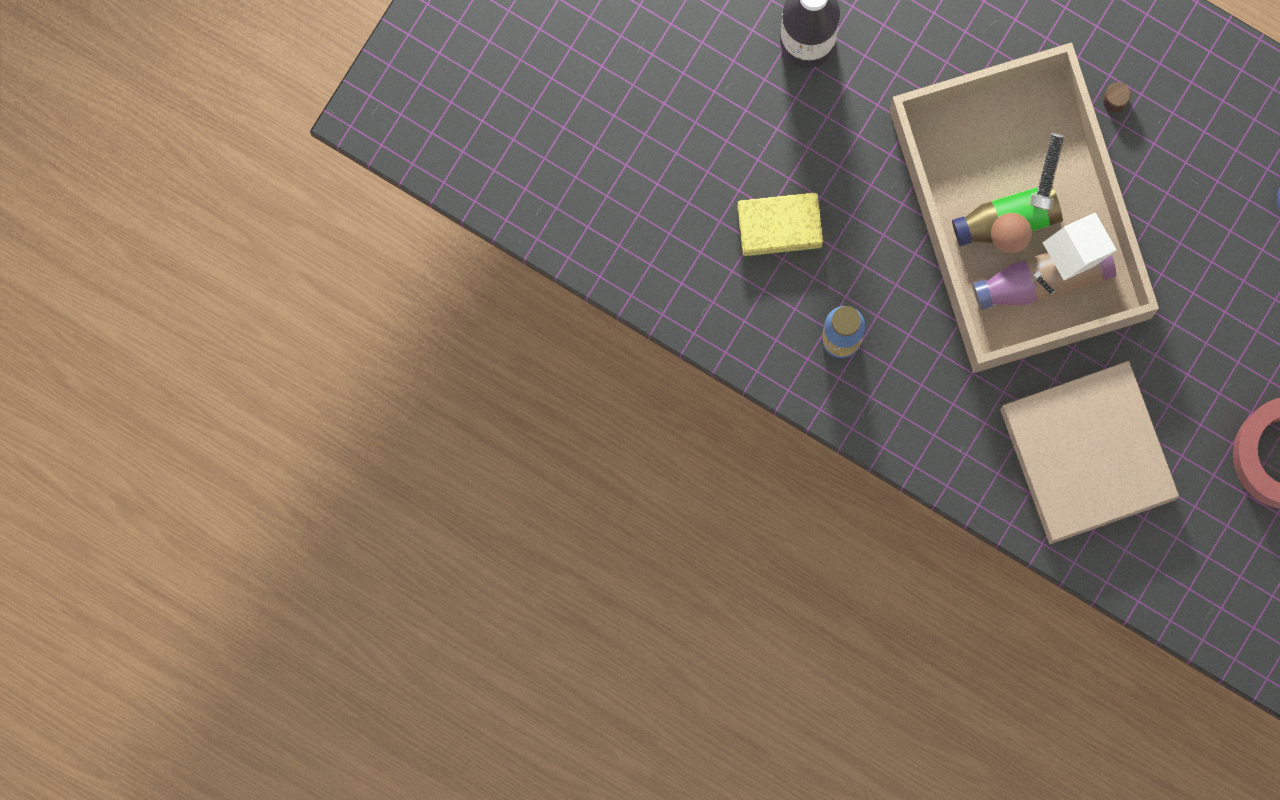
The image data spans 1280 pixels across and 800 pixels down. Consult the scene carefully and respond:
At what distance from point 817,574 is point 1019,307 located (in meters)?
0.69

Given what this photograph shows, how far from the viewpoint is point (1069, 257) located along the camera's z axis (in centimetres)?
444.7

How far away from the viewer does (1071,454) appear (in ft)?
14.68

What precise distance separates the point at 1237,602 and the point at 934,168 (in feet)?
1.86

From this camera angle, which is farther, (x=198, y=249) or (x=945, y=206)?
(x=198, y=249)

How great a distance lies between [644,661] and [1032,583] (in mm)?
480

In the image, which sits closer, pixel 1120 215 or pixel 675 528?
pixel 1120 215

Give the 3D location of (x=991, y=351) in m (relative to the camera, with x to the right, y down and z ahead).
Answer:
(0.377, -0.052, 4.528)

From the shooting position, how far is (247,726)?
5.10m

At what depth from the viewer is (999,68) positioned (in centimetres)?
449.5

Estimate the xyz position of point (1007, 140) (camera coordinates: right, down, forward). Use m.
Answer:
(0.397, -0.280, 4.558)

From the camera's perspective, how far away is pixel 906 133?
4487 millimetres

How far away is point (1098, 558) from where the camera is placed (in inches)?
177.23

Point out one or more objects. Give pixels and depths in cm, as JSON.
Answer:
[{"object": "cube", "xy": [1079, 246], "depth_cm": 443.5}]

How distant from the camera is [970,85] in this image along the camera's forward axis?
14.828 ft

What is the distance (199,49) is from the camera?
5212 mm

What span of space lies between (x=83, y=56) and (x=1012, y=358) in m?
1.35
